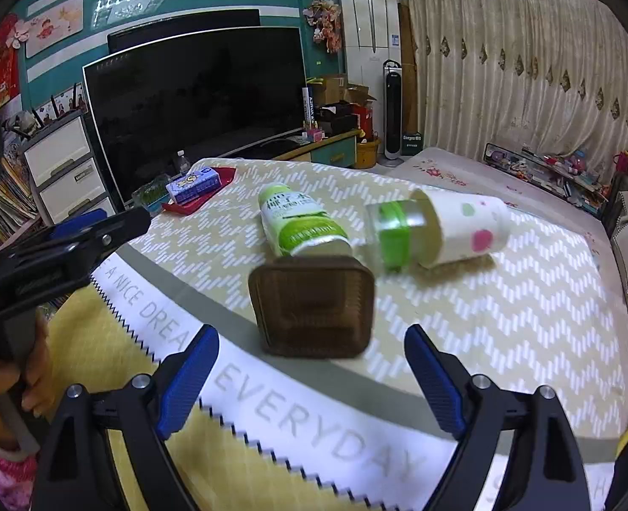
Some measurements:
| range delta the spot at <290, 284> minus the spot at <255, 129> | -141.9 cm |
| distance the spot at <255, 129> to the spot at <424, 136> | 178.1 cm |
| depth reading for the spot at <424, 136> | 235.2 cm |
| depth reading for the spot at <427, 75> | 195.1 cm |
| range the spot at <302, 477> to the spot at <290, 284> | 11.4 cm |
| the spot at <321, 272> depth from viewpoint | 14.0 cm |
